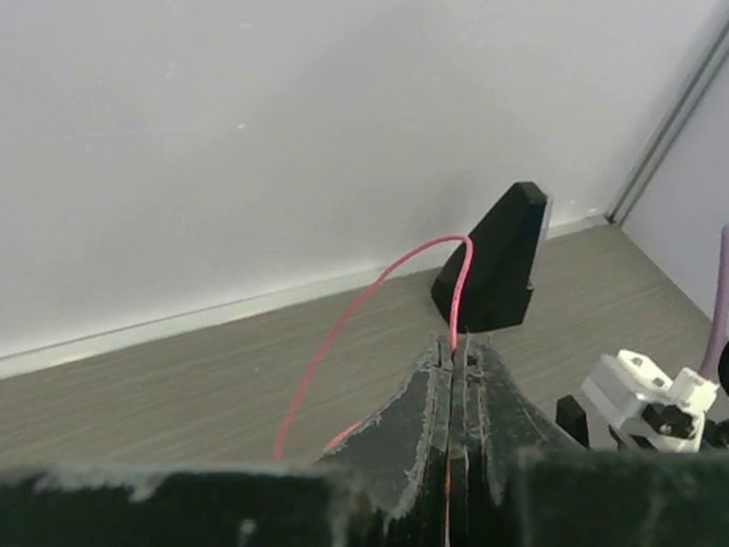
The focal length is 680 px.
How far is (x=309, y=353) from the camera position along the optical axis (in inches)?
31.02

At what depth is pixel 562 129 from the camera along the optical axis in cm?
90.1

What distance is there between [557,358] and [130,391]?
0.50m

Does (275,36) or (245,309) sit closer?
(275,36)

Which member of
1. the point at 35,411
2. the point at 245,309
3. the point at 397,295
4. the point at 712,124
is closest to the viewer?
the point at 35,411

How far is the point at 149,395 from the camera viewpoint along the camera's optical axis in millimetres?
709

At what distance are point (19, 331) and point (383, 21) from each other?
0.46 metres

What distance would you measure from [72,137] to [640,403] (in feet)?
1.59

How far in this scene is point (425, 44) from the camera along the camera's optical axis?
0.69m

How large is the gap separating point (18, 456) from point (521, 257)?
539mm

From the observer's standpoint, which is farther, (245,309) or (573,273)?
(573,273)

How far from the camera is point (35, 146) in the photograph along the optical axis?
0.58 metres

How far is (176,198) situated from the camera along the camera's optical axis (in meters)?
0.68

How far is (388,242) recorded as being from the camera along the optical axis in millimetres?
890

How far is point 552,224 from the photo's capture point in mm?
1074

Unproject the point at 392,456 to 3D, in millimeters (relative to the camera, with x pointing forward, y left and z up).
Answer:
(80, -4, -21)

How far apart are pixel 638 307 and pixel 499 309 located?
275 mm

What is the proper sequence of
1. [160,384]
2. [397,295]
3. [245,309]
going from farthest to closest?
[397,295] → [245,309] → [160,384]

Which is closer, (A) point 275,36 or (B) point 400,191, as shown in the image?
(A) point 275,36

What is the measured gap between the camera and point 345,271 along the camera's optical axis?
0.89m

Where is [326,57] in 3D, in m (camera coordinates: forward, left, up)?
(0.643, 0.033, 0.202)

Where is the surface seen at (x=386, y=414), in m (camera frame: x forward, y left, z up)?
(0.097, -0.003, -0.020)

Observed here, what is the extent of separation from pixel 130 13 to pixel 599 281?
2.424 ft
